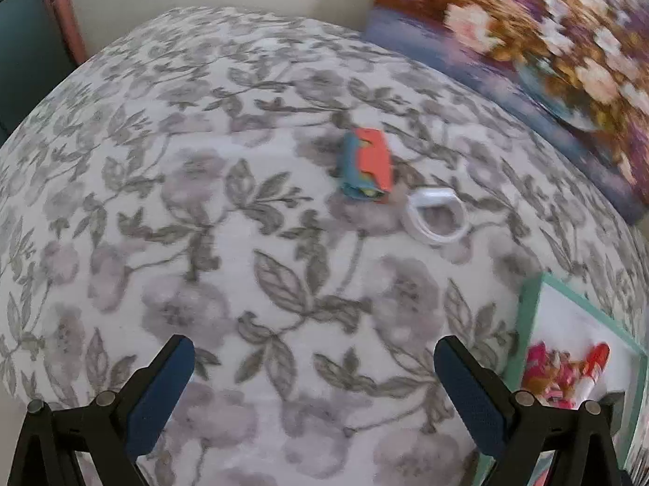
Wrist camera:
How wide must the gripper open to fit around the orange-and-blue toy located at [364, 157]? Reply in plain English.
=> 0.045 m wide.
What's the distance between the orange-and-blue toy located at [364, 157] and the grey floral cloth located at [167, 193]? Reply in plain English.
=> Best guess: 0.176 m.
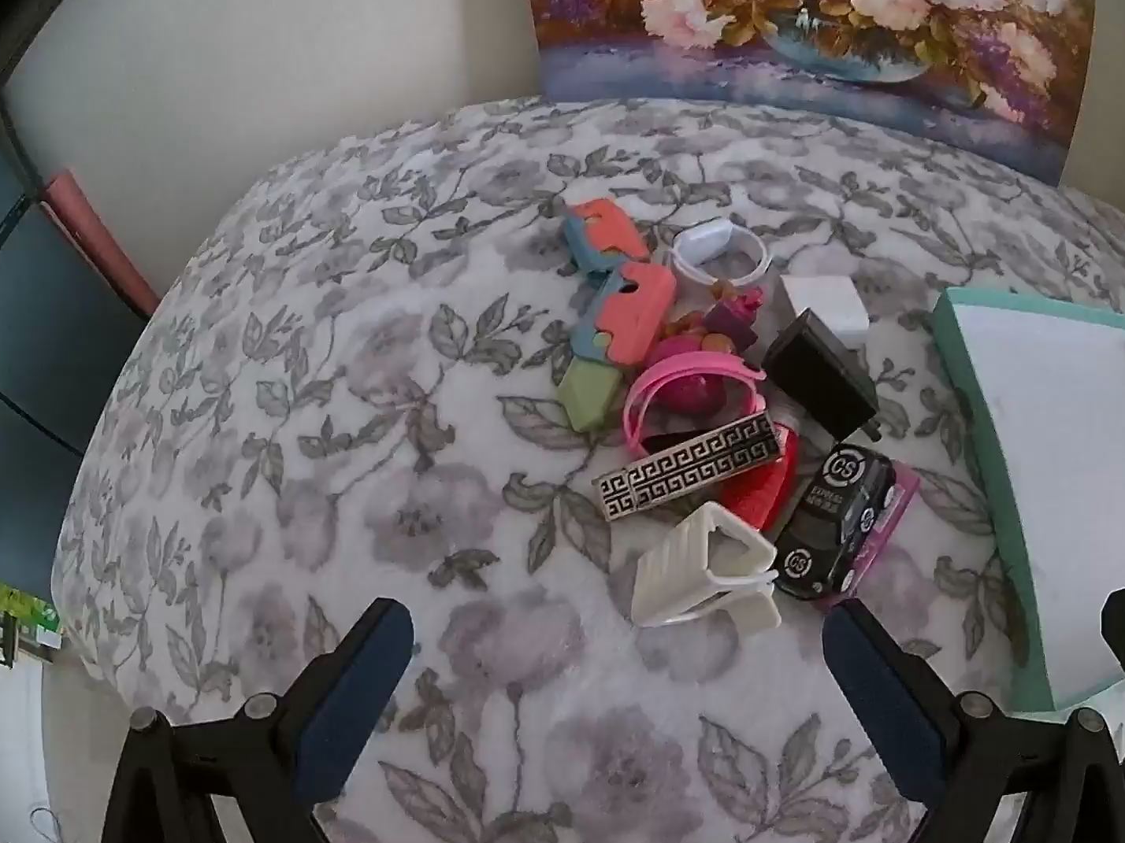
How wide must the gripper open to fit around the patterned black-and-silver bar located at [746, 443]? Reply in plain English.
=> 0.020 m wide.
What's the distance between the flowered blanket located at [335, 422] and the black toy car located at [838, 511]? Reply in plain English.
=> Best guess: 0.276 m.
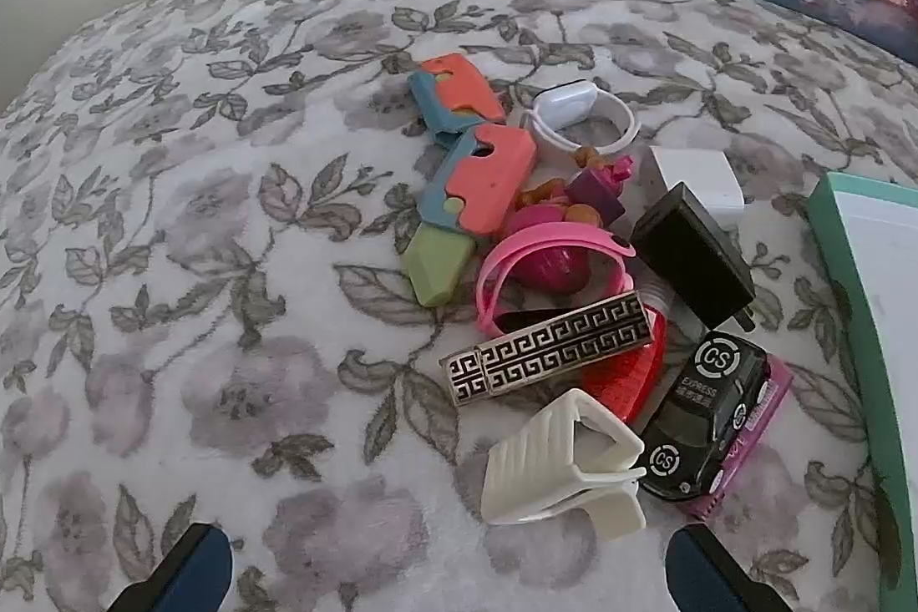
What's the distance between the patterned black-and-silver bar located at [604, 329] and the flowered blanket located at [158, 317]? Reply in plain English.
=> Best guess: 0.220 m.
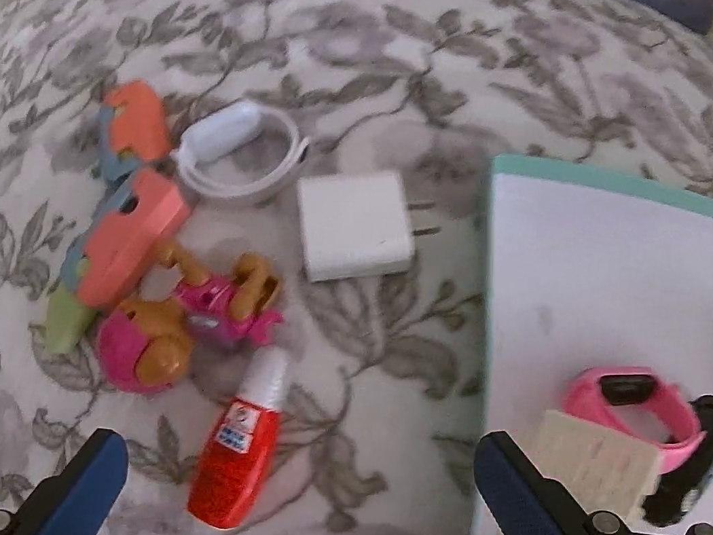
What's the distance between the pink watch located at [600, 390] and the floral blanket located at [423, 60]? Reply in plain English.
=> Best guess: 0.197 m.
